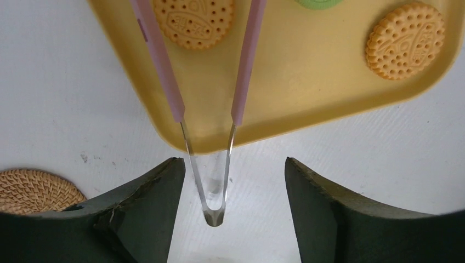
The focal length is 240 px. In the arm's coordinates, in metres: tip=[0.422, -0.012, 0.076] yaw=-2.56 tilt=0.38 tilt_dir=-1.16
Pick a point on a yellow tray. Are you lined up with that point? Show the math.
Yellow tray: at (315, 85)
Going straight down, the gripper lands at: (229, 126)
Offset right in the picture ≈ 0.065 m
Offset up in the picture ≈ 0.034 m
Picture right, in the arm's axes = (cos(yaw), sin(yaw)) = (cos(-2.56), sin(-2.56)) = (-0.836, -0.549)
Picture up, in the arm's axes = (-sin(yaw), cos(yaw)) = (0.549, -0.836)
Move = offset right * picture right + offset up * picture up = 0.065 * (-0.836, -0.549) + 0.034 * (0.549, -0.836) = (-0.036, -0.064) m
New position = tip + move = (0.422, -0.012) + (-0.036, -0.064) = (0.386, -0.076) m
Length of the move = sqrt((-0.036)^2 + (-0.064)^2) = 0.073 m
Lined up (within 0.02 m)? 0.073 >= 0.02, so no
